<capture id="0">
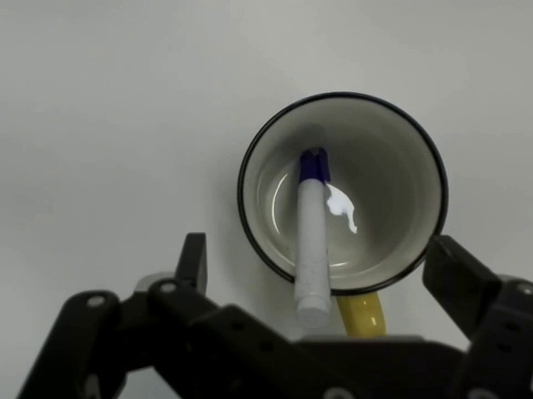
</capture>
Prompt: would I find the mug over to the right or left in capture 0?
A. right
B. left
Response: A

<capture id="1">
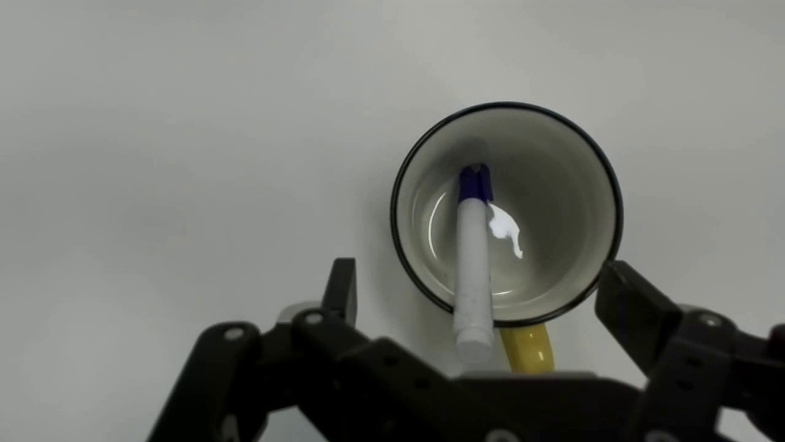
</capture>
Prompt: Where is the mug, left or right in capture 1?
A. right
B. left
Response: A

